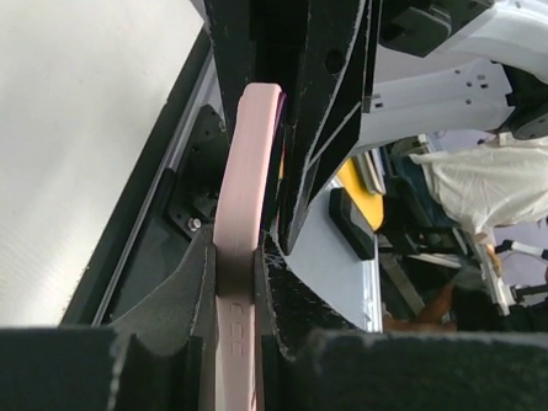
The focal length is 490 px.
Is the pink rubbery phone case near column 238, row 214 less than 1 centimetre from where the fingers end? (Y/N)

N.

